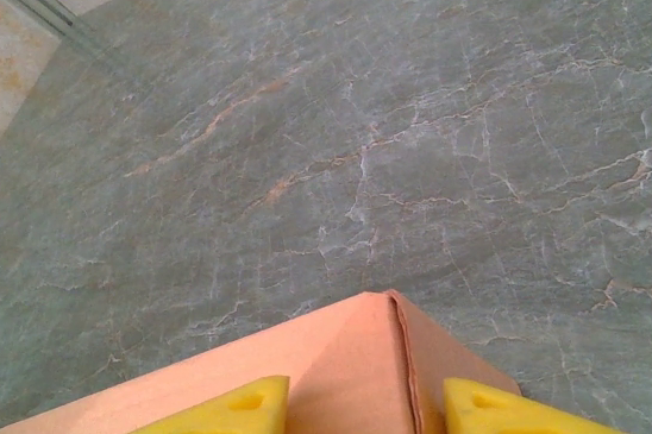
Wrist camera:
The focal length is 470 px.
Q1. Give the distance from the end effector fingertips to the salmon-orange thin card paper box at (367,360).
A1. 1.0 cm

